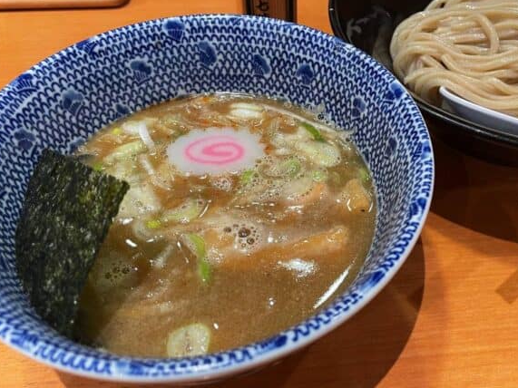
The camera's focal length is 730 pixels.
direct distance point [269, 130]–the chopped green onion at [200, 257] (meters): 0.081
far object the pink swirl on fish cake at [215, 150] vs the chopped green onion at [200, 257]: pink swirl on fish cake
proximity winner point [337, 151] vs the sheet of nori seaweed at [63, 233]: sheet of nori seaweed at [63, 233]
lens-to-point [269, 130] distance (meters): 0.354
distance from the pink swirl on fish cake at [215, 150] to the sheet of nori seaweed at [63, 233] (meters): 0.094
